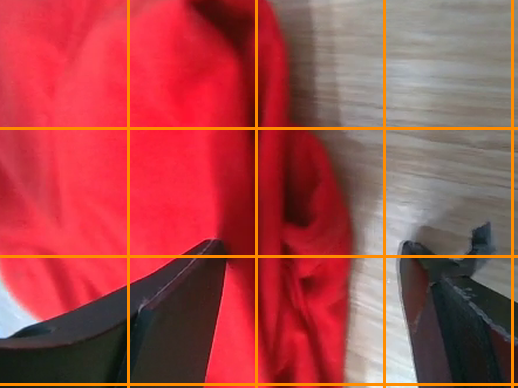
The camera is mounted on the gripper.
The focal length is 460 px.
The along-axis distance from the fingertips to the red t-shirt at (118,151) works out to 43 mm.
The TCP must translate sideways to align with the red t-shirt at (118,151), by 74 mm left.
